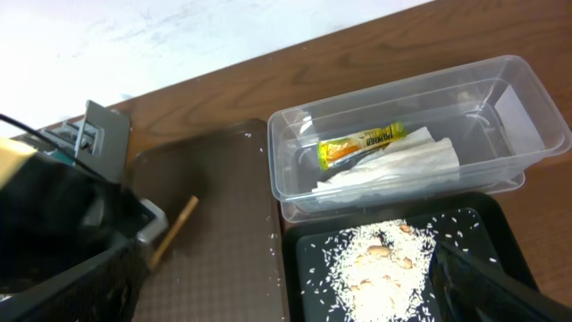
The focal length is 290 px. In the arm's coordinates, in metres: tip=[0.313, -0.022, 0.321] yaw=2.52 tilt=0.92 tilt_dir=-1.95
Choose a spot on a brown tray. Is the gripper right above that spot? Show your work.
Brown tray: at (215, 282)
Spot straight below the gripper: (359, 293)
Gap right in the image: about -0.209 m
Gap up in the image: about 0.017 m
Image right, in the arm's axes = (cos(yaw), sin(yaw)) = (cos(2.52), sin(2.52)) = (-0.813, 0.582)
Image up, in the arm's axes = (-sin(yaw), cos(yaw)) = (-0.582, -0.813)
Move = gap right * image right + gap up * image up = -0.209 * (-0.813, 0.582) + 0.017 * (-0.582, -0.813) = (0.160, -0.135) m
Target = tip + move = (0.313, -0.022) + (0.160, -0.135) = (0.473, -0.157) m
Length of the move = sqrt(0.160^2 + (-0.135)^2) = 0.209 m
Lined up (within 0.02 m)? 0.209 >= 0.02, so no
